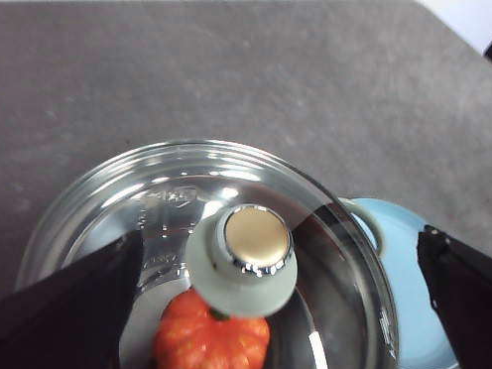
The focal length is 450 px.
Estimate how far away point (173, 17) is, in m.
0.733
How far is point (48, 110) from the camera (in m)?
0.522
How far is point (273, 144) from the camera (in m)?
0.605
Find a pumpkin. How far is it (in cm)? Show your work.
Position in the image: (210, 349)
Edge pixels: (154, 338), (270, 338)
Size in pixels = 270 - 154 = 116 px
Real size ≈ 7.9 cm
Distance from the camera = focal length × real size / size in pixels = 450 × 7.9 / 116 = 30.6 cm
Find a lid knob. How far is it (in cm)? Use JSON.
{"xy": [246, 255], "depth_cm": 25.0}
